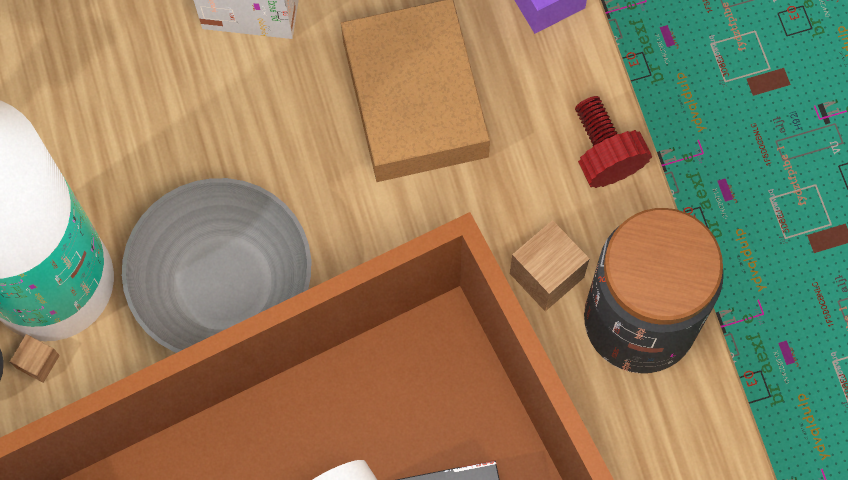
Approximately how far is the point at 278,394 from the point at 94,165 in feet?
0.701

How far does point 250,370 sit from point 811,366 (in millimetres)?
912

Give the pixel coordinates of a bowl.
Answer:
(212, 260)

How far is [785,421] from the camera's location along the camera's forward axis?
1.907 metres

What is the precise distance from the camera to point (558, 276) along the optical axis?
1.200m

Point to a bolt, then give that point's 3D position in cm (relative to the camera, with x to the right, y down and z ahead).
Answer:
[609,147], at (12.6, -6.3, 122.5)

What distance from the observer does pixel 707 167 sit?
1992mm

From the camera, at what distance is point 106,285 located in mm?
1227

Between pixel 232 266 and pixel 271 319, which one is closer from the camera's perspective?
pixel 271 319

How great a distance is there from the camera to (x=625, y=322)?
3.672 ft

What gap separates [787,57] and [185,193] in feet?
3.280

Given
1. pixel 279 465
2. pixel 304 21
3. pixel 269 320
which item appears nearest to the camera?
pixel 269 320

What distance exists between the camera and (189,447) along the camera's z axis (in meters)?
1.211

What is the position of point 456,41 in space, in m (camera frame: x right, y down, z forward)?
(0.023, -0.139, 1.262)

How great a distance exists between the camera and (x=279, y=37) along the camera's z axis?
4.269ft

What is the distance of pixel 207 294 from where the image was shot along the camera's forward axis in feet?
4.072

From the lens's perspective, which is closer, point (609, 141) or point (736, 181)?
point (609, 141)

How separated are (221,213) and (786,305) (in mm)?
882

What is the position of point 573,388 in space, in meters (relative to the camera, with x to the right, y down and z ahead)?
(0.102, 0.101, 1.224)
